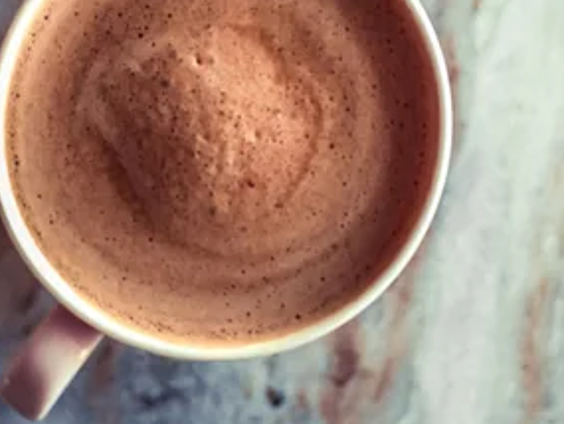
[request] Please report the distance between the lens and the coffee cup. Answer in cm. Format: JSON
[reply] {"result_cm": 36.8}
